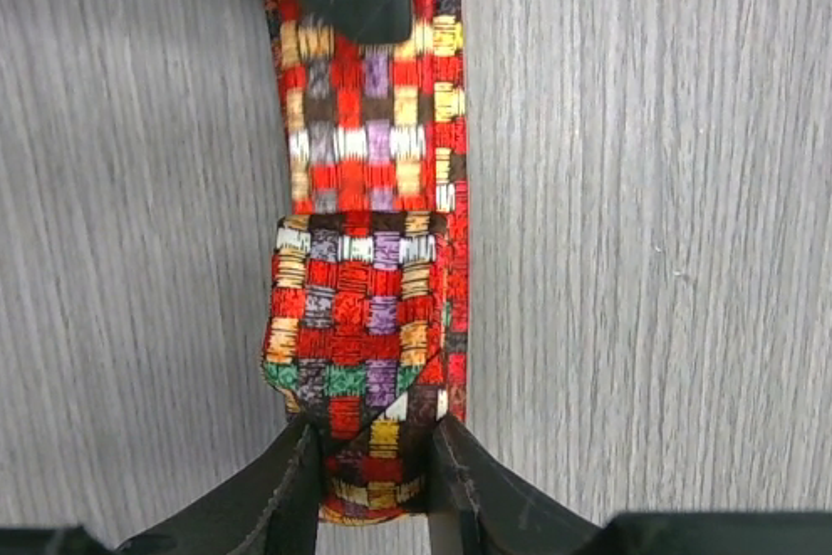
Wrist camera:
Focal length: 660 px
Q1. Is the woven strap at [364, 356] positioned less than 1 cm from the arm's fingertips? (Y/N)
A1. N

